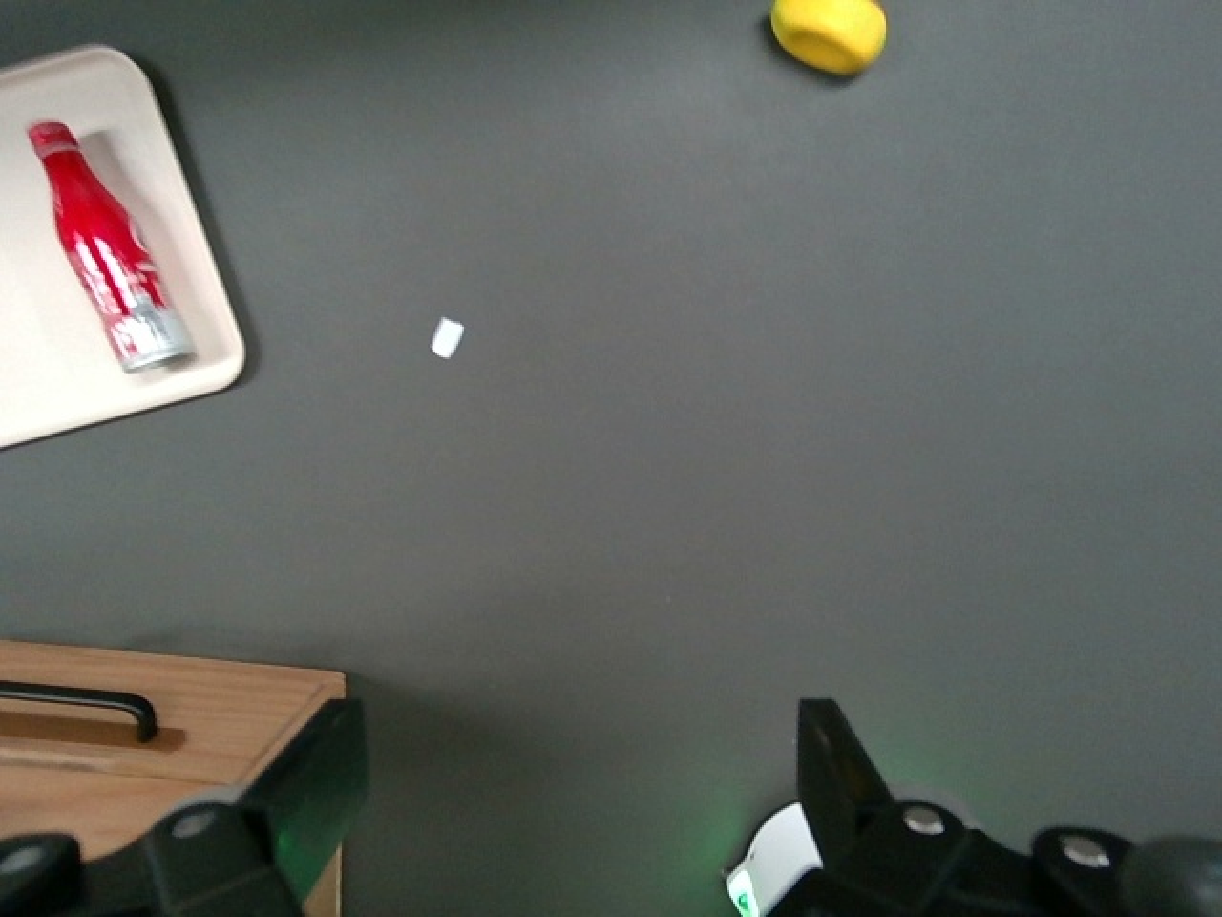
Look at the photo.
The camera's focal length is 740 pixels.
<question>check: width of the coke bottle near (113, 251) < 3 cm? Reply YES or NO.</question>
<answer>NO</answer>
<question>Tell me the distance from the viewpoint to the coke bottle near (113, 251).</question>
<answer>56.0 cm</answer>
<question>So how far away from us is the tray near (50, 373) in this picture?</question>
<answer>61.3 cm</answer>
